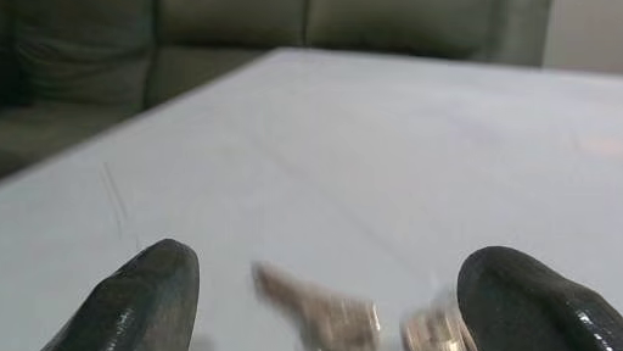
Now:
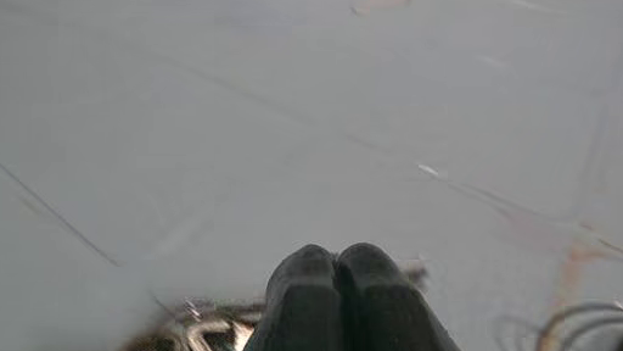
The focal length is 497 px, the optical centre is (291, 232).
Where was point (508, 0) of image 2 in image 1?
out of view
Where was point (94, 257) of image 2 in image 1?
[422, 279]
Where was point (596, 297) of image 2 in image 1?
out of view
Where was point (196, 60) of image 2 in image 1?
[464, 171]
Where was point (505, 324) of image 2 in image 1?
out of view
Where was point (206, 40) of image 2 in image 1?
[469, 159]
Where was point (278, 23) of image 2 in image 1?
[527, 159]
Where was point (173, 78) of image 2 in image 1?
[449, 180]
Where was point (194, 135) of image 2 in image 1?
[475, 222]
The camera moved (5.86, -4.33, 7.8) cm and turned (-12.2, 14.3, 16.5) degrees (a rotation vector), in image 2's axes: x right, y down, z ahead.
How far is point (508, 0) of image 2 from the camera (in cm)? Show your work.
Same point in image 1: out of view, so can't triangulate
Depth by eye ≈ 31.3 cm
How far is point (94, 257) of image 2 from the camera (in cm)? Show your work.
Same point in image 1: (422, 279)
Lens distortion: small
With the camera's turn undone = (422, 279) rotated by (12.2, -14.3, -16.5) degrees = (289, 153)
Disparity in x = 289 − 94 = 195 px
Pixels from centre = 289 − 291 = -2 px
Depth = (focal length × move right − pixels from centre × move ahead) ÷ disparity = (497 × 5.86 − (-2) × 7.8) ÷ 195 = (2912.42 − (-15.6)) ÷ 195 = 2928.02 ÷ 195 = 15.0 cm
